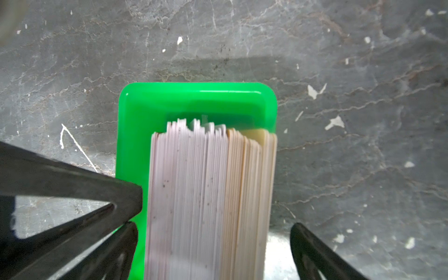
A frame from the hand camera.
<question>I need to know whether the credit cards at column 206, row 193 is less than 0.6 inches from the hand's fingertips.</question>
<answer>No.</answer>
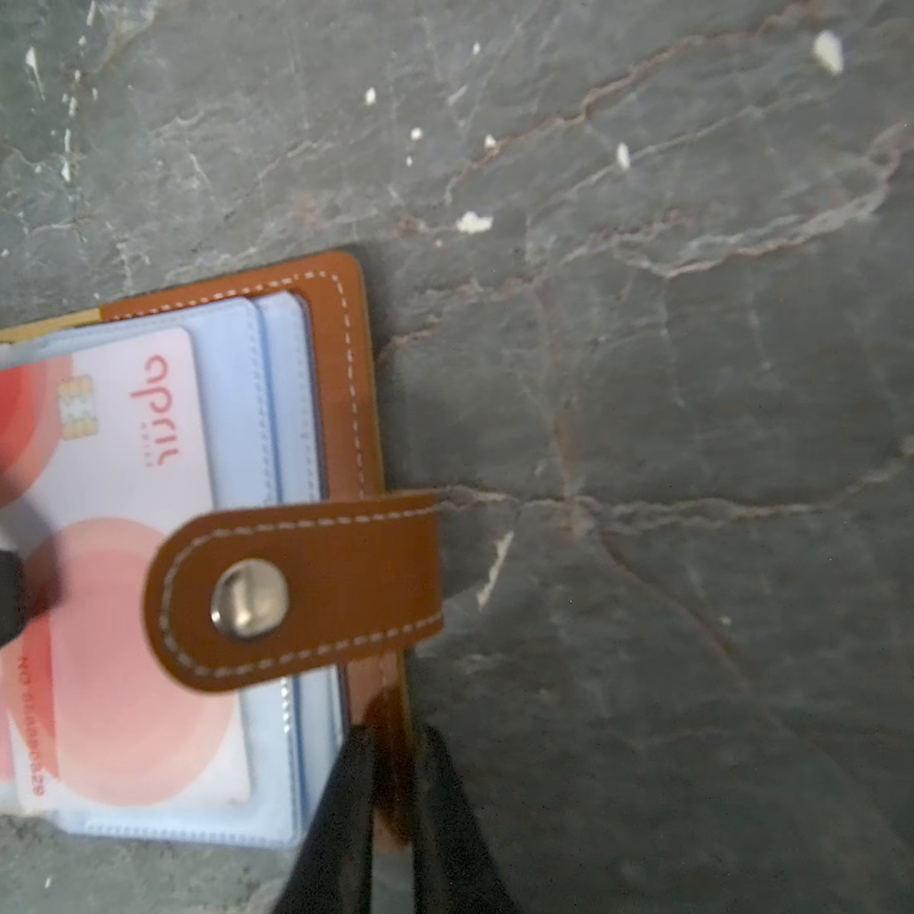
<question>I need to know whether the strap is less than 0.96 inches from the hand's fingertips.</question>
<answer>No.</answer>
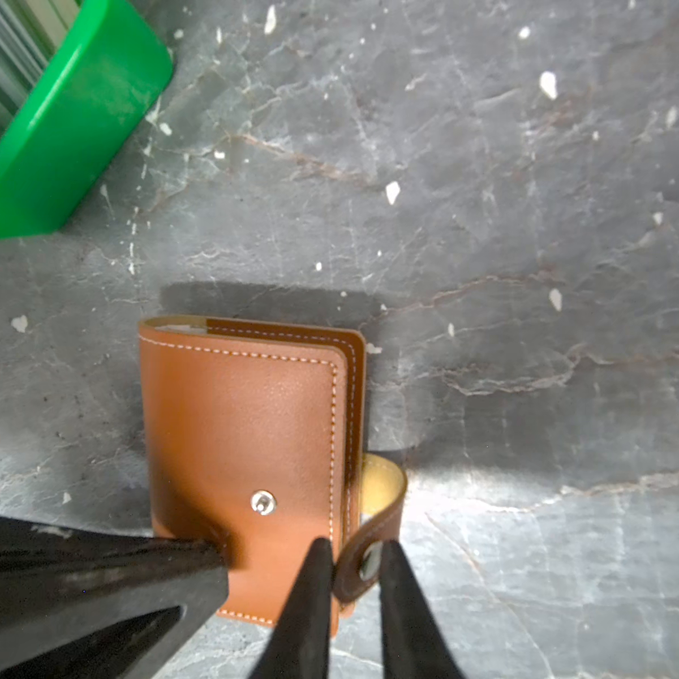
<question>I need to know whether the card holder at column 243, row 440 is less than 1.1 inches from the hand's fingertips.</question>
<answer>No.</answer>
